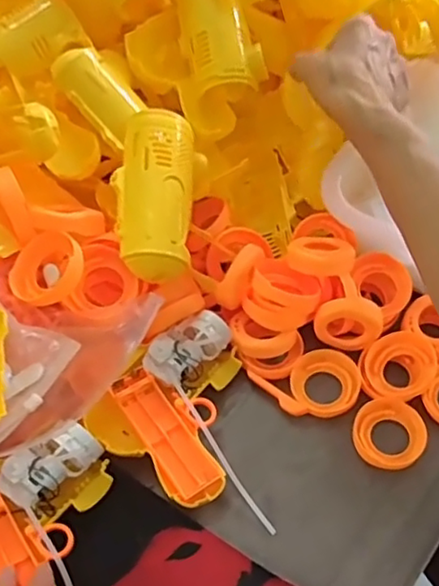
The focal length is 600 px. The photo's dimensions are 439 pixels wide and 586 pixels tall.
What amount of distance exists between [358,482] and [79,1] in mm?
493

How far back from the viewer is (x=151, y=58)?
0.61 meters

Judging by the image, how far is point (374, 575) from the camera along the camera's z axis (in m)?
0.40

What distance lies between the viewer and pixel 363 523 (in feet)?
1.41

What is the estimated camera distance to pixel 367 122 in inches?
15.86

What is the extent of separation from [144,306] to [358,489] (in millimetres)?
219

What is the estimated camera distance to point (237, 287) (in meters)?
0.51

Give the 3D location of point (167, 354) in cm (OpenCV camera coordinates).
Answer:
(-3.9, 5.2, 48.6)

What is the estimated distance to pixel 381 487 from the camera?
0.45 m

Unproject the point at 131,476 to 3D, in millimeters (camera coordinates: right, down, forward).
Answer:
(-66, 142, 451)

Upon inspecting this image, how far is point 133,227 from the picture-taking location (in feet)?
1.57

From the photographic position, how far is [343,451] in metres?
0.47

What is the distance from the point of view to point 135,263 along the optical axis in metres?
0.48

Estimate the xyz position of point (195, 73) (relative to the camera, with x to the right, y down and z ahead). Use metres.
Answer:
(-0.017, -0.188, 0.583)
